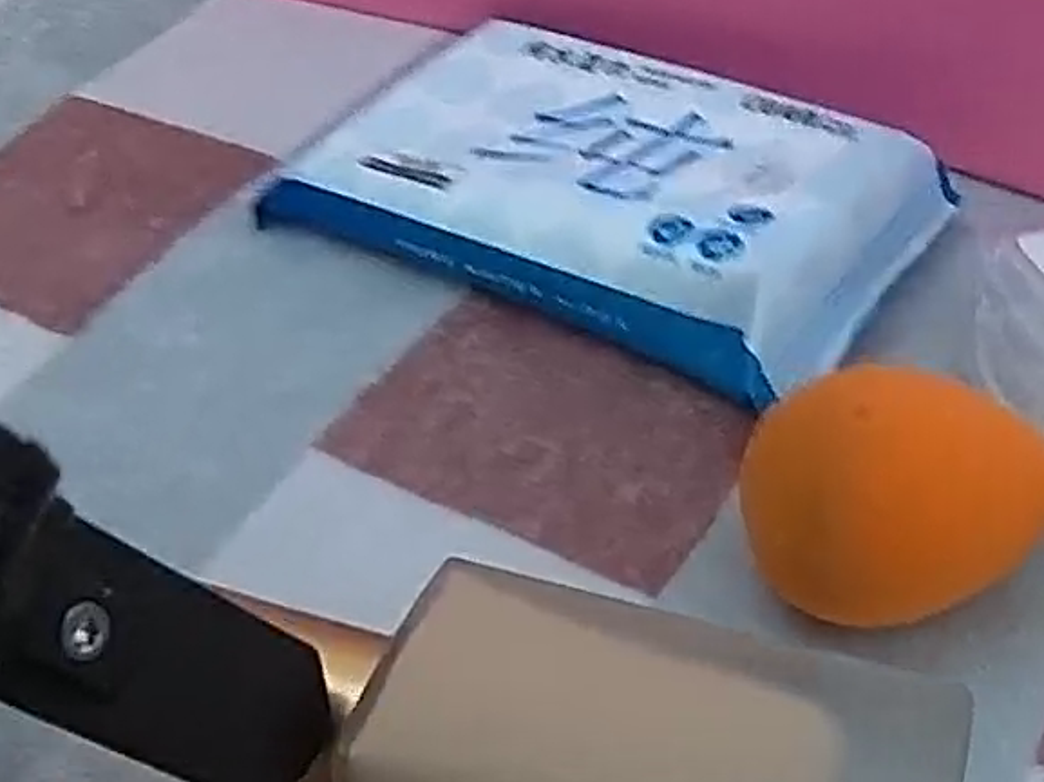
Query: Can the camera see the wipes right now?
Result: Yes
